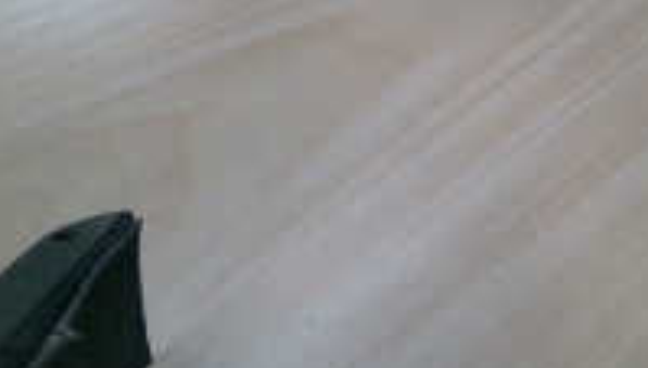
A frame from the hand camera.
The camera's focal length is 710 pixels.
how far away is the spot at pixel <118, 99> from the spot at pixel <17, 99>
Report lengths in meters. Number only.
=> 0.020
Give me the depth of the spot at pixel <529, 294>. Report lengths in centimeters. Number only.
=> 13.5
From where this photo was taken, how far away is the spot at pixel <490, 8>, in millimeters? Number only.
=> 176
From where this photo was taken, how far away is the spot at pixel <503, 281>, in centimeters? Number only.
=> 13.6
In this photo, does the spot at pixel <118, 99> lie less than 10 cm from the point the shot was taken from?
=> nope
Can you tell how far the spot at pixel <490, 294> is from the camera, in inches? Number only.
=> 5.3
